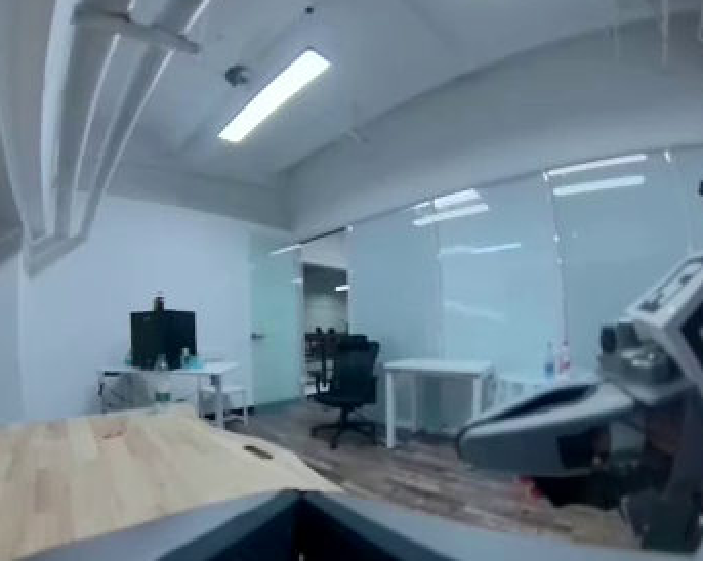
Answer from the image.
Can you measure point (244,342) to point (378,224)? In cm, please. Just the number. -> 223.0
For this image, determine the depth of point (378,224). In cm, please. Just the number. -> 388.7
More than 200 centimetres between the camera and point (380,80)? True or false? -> true
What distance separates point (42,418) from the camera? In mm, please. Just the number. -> 1751
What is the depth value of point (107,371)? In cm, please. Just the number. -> 202.7
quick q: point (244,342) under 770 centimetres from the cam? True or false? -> true
